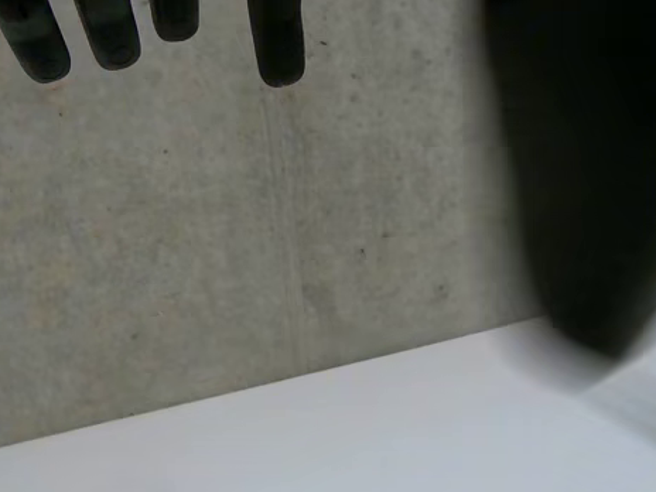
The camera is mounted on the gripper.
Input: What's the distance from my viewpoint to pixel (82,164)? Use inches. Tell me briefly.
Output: The depth of pixel (82,164) is 23.9 inches.
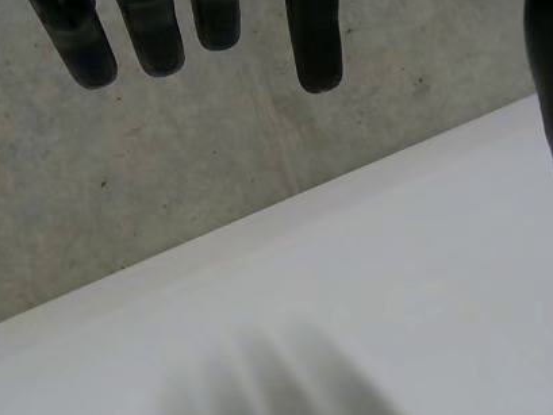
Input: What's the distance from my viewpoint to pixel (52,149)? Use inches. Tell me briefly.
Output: The depth of pixel (52,149) is 23.4 inches.
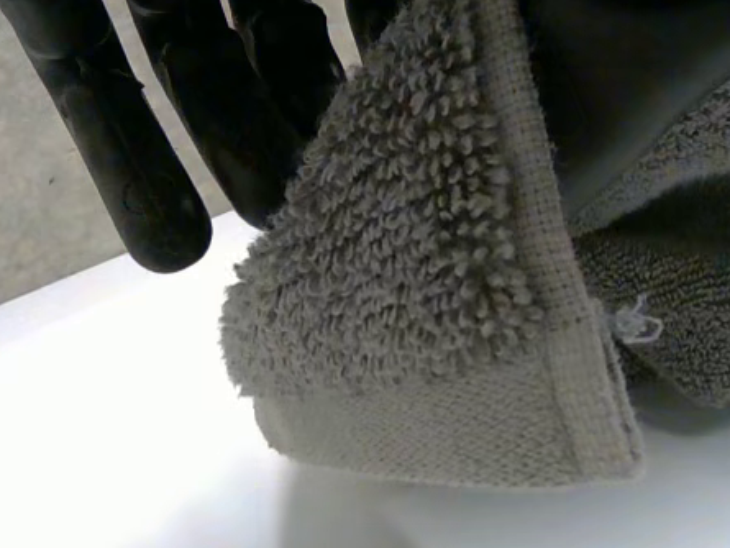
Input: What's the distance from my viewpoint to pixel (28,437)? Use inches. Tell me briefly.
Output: The depth of pixel (28,437) is 16.4 inches.
